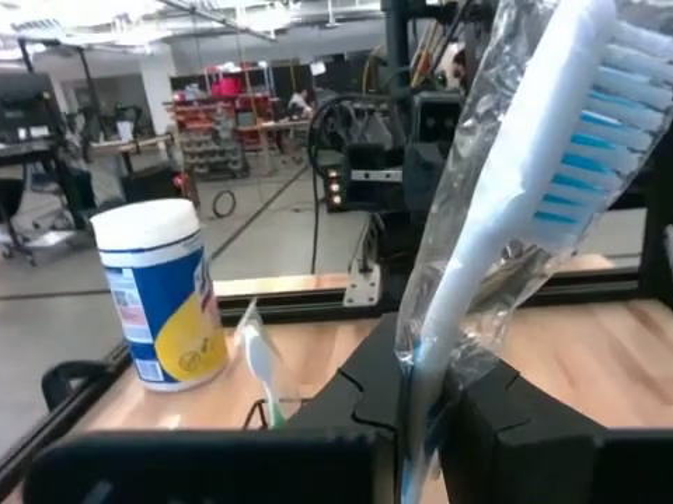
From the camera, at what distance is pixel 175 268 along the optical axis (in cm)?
58.8

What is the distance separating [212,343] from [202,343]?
0.065 ft

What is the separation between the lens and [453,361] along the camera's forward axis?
0.080m

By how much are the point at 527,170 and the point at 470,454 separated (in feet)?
0.151

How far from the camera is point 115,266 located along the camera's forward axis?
1.879 ft

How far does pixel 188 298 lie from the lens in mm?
609

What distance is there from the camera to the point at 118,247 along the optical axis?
0.566 meters

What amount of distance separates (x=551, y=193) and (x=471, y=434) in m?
0.041

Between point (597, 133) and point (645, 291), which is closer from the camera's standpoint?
point (597, 133)

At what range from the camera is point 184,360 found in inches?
24.56

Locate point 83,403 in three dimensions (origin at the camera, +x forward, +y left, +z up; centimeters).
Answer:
(65.0, 34.8, -21.0)

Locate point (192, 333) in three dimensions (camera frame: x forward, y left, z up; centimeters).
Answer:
(62.3, 19.1, -11.0)

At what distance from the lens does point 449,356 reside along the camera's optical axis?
0.264ft

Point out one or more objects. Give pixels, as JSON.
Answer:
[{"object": "clear wrapper", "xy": [558, 154]}]

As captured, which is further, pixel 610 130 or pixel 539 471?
pixel 610 130

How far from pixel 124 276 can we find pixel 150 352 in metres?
0.108

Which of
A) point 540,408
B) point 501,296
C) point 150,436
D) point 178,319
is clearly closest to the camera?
point 150,436

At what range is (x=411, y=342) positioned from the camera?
0.086 meters
